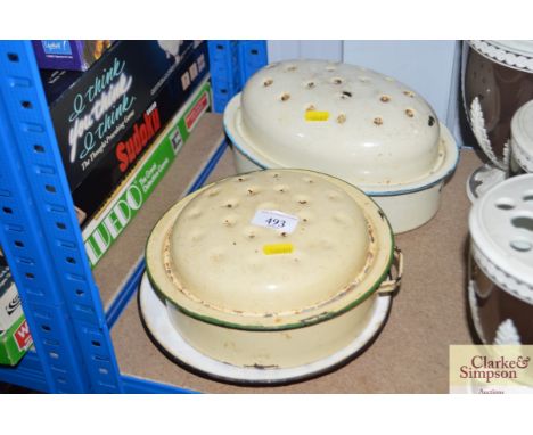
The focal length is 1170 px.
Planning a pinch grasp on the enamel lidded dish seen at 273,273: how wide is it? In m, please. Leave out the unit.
0.27
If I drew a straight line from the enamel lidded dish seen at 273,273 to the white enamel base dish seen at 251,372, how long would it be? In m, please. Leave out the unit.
0.12
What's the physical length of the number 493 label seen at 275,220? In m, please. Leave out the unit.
0.05
